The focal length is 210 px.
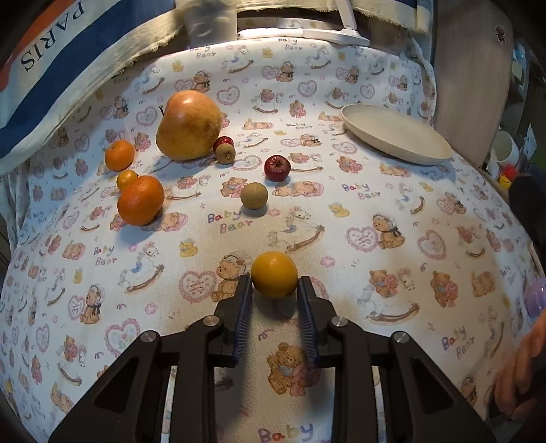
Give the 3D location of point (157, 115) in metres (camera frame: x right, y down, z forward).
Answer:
(-0.177, -0.174, 0.256)

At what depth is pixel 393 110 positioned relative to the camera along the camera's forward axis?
316 mm

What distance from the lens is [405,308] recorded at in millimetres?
118

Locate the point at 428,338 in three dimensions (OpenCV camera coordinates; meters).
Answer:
(0.109, 0.077, 0.100)

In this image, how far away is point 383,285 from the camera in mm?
131

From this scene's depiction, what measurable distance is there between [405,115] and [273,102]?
258 mm

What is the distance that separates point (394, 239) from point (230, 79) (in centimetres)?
30.4

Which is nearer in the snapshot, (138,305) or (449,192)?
(138,305)

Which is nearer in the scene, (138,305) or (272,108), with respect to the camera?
(138,305)

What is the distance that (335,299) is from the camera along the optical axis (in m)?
0.13

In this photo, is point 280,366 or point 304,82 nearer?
point 280,366

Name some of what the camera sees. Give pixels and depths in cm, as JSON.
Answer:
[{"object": "small yellow-orange citrus fruit", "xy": [274, 274], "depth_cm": 11.1}, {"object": "teddy-bear tablecloth", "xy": [427, 211], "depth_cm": 17.6}, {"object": "cream plate", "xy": [396, 135], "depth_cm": 28.3}]

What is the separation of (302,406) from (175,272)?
0.13m

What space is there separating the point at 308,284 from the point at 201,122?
19.3cm

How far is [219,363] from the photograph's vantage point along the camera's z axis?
64mm

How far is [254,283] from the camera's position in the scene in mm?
119

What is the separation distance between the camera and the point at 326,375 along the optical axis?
9.7 cm

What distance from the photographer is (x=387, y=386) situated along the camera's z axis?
1.97 inches
